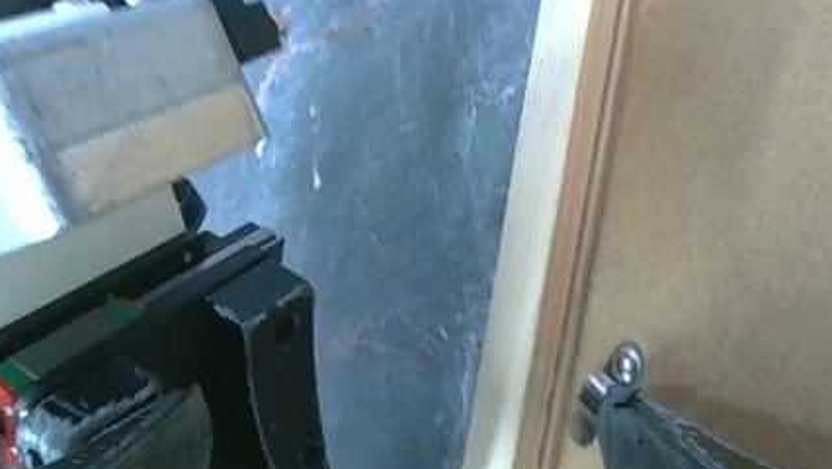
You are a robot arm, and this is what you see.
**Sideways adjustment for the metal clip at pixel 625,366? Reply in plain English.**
Taken left-right from the claw, the metal clip at pixel 625,366 is located 1.7 inches right.

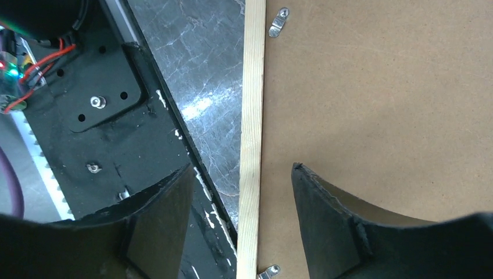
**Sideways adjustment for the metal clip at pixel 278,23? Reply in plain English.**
Taken left-right from the claw, the metal clip at pixel 278,23 is located 1.0 inches right.

